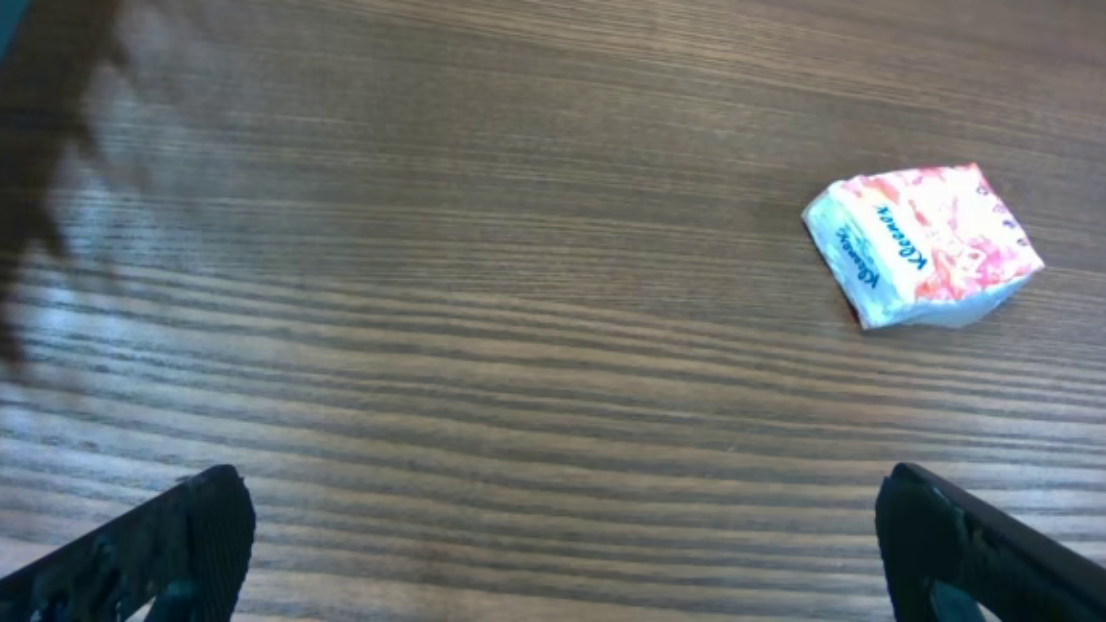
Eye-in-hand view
In reality, the wipes packet is 7.1 centimetres wide.
